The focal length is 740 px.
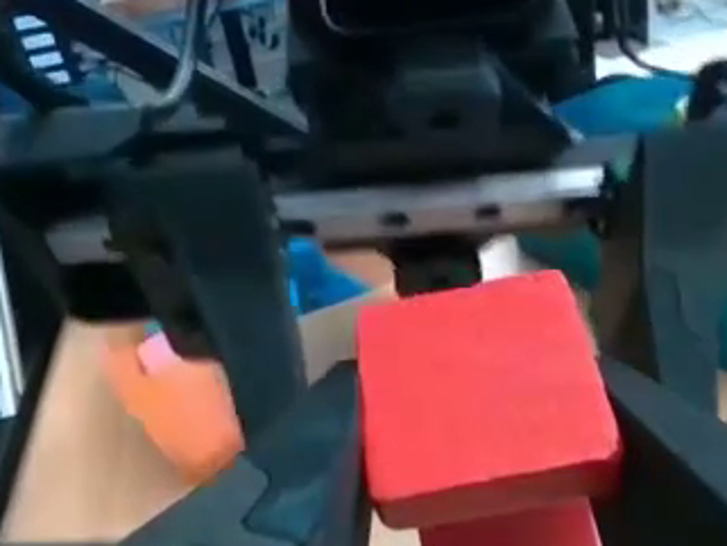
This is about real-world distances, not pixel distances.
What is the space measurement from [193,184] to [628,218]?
0.275 ft

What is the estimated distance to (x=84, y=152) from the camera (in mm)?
145

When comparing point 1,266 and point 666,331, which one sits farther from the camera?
point 1,266

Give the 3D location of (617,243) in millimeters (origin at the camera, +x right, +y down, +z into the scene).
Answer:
(52, -6, 149)

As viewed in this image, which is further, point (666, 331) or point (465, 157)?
point (465, 157)

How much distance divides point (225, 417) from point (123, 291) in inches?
5.50

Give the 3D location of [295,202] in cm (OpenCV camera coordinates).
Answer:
(-1.4, -1.5, 15.8)

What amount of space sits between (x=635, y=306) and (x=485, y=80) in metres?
0.054

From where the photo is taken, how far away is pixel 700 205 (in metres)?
0.134

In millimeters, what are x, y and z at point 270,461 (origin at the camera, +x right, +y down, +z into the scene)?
(-9, 18, 73)

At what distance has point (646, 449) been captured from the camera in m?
0.078

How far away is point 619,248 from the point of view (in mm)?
147

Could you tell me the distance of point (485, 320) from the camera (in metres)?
0.097

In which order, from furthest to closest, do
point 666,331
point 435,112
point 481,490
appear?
point 435,112 → point 666,331 → point 481,490

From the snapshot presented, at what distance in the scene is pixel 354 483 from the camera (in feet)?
0.265

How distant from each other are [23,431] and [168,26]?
4.745 ft

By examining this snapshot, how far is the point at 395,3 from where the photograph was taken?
14.3 centimetres

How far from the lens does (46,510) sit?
32.4 cm

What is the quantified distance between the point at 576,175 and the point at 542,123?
0.57 inches

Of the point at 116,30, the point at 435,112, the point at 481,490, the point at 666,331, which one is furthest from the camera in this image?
the point at 116,30

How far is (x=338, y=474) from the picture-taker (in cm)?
7.2

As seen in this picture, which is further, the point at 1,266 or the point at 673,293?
the point at 1,266
